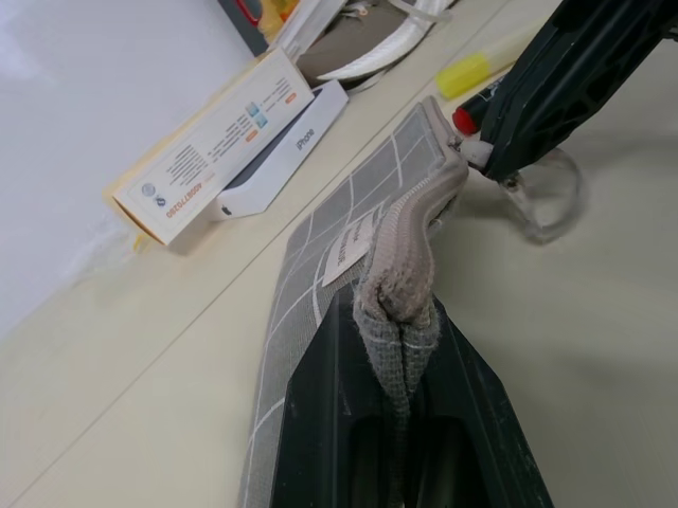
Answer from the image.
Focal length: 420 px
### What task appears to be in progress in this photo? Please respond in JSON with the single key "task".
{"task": "handling a grey checked zippered pouch with two grippers"}

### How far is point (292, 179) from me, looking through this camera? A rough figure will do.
Seen from the camera, point (292, 179) lies at a depth of 382mm.

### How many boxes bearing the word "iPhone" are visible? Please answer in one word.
One

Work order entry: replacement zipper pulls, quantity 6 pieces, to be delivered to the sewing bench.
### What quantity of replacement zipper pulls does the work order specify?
6 pieces

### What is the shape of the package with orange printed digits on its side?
It is an elongated rectangular box.

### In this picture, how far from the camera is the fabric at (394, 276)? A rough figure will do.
The fabric at (394, 276) is at a depth of 68mm.

